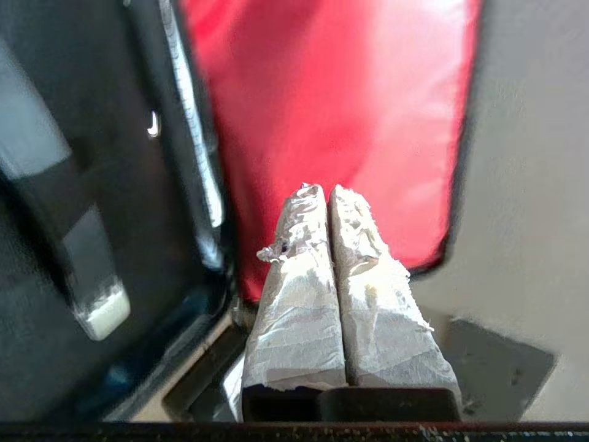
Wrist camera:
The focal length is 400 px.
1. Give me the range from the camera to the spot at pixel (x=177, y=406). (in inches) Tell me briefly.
Estimated at 11.3 inches.
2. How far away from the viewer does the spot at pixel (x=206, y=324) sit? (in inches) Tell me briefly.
Approximately 11.9 inches.
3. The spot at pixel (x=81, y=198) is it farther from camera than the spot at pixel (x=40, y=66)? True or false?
true
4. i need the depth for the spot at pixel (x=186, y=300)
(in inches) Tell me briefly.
11.2 inches.
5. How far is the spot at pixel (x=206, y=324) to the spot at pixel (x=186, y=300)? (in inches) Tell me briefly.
Roughly 1.2 inches in a straight line.
